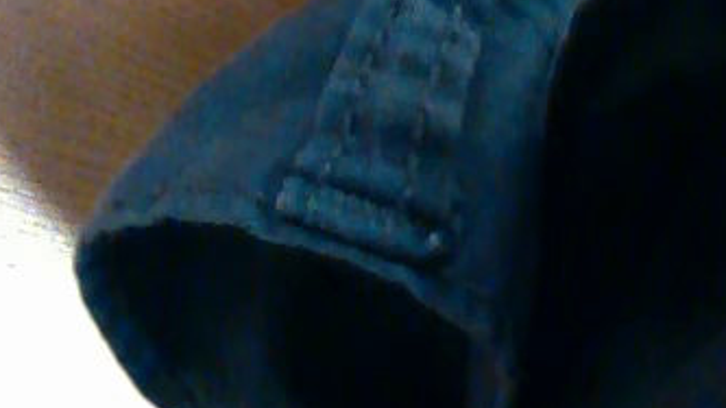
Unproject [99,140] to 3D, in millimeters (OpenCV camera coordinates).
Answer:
(-79, -19, 240)

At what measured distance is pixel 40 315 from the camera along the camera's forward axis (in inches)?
9.72

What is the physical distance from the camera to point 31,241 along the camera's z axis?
0.24m

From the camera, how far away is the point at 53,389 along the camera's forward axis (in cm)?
25.6

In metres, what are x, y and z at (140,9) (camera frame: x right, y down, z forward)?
(-0.065, -0.058, 0.235)

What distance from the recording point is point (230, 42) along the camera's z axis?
0.25 metres

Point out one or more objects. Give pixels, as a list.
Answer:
- navy fabric [672,206]

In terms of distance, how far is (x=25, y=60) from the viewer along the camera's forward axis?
0.23 metres

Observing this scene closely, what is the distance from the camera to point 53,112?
9.16 inches

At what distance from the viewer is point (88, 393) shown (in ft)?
0.86

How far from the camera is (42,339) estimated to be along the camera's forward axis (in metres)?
0.25
